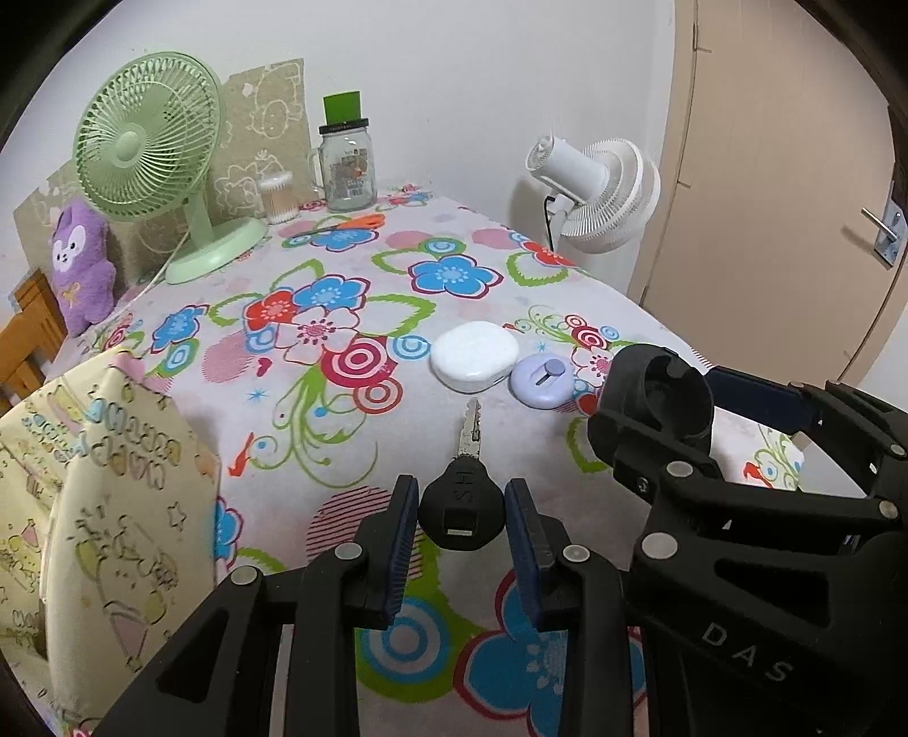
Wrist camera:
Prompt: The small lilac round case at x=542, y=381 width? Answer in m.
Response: 0.041 meters

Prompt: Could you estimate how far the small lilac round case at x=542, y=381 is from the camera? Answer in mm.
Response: 204 millimeters

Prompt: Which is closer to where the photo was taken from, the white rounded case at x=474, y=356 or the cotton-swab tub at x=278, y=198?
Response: The white rounded case

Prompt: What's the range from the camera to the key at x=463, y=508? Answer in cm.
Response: 11.7 centimeters

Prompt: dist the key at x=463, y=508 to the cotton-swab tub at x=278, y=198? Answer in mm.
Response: 537 millimeters

